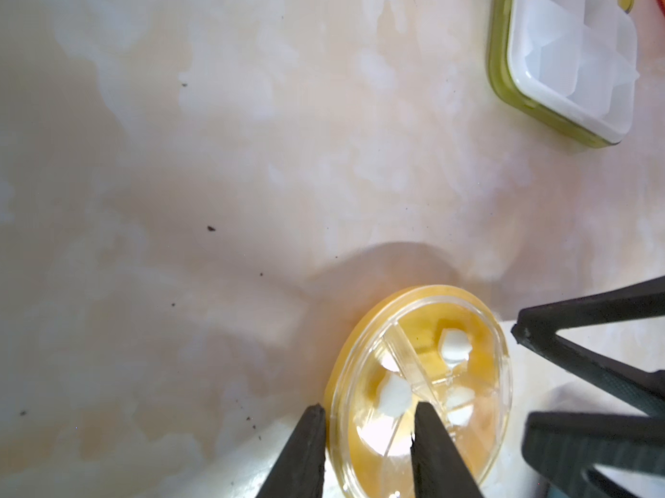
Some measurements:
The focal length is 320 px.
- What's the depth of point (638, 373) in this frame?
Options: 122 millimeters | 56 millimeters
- 122 millimeters
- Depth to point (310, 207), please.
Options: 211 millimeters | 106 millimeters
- 106 millimeters
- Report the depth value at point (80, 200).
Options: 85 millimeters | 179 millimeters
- 85 millimeters
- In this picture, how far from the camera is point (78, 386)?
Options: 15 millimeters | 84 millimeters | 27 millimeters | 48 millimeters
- 84 millimeters
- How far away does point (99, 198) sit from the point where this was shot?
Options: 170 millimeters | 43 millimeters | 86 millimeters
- 86 millimeters
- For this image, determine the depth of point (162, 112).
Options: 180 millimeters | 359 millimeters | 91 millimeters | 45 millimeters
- 91 millimeters
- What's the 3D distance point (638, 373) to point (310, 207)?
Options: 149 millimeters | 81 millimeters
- 149 millimeters
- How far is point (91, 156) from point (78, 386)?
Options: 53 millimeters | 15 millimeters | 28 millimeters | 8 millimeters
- 53 millimeters
